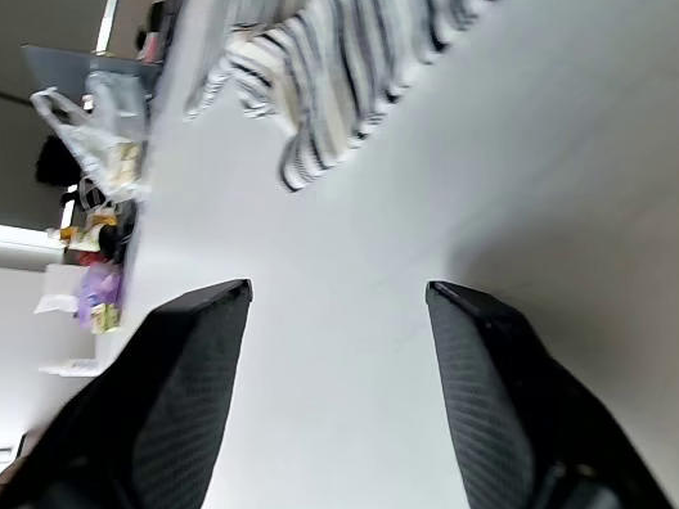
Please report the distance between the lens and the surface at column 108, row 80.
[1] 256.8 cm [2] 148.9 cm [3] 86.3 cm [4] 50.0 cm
3
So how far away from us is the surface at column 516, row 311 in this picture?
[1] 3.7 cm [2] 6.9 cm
2
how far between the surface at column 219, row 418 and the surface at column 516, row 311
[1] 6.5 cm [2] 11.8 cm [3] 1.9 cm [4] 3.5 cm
1
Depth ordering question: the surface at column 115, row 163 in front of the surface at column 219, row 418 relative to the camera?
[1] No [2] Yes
1
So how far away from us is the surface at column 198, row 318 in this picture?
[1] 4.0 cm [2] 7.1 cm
2
